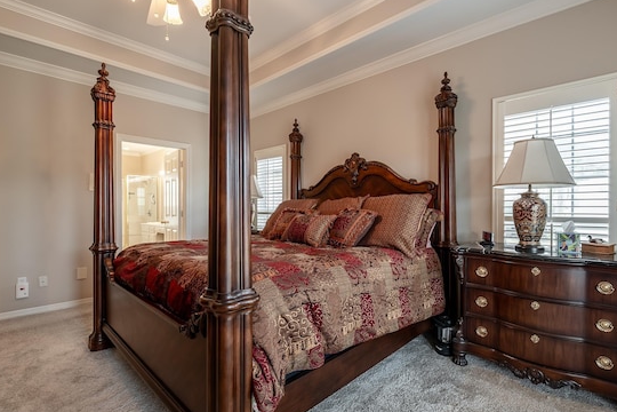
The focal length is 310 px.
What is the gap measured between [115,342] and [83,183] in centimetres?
239

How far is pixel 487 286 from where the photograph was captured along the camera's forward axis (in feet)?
7.00

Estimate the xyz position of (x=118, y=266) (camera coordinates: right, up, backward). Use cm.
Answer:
(-147, -47, -244)

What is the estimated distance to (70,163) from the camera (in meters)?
3.75

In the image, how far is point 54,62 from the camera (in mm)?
3508

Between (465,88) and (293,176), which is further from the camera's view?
(293,176)

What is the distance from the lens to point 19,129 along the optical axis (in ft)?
11.3

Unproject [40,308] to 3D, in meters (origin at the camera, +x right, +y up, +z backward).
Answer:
(-2.96, -1.14, -3.51)

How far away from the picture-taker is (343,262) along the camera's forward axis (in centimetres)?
192

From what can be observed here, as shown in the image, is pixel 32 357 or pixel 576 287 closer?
pixel 576 287

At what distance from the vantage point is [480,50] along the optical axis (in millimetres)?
2680

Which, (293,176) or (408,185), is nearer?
(408,185)

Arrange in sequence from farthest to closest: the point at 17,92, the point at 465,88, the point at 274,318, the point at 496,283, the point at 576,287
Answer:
the point at 17,92, the point at 465,88, the point at 496,283, the point at 576,287, the point at 274,318

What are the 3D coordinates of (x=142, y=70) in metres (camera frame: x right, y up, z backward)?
(-1.96, 1.61, -3.77)

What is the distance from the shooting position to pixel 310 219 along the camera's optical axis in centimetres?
288

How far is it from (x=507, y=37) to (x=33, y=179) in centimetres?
491

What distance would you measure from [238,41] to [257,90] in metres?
3.31

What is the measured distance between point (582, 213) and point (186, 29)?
398 centimetres

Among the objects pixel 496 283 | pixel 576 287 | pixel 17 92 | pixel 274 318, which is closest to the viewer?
pixel 274 318

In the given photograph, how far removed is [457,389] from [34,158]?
460 centimetres

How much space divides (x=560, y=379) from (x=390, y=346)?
3.30 ft

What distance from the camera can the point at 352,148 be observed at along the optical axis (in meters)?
3.68

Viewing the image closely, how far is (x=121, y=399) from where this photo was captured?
1856 mm
